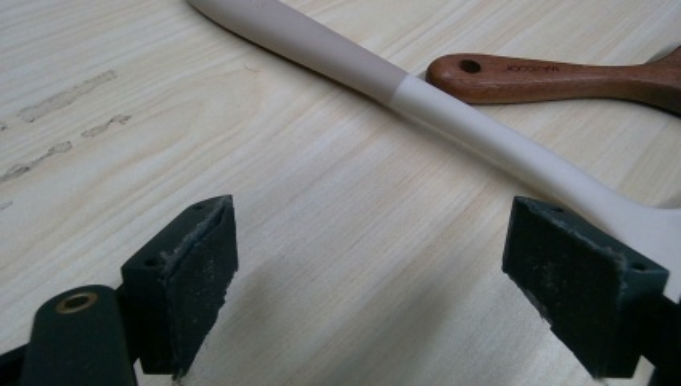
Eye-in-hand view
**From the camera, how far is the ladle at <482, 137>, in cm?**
13.2 cm

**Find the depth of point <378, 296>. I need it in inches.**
4.5 in

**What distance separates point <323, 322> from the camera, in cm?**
11.0 cm

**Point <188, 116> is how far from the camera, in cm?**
14.3 cm

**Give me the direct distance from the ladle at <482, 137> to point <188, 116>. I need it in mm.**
118 mm

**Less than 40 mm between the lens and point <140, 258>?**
No

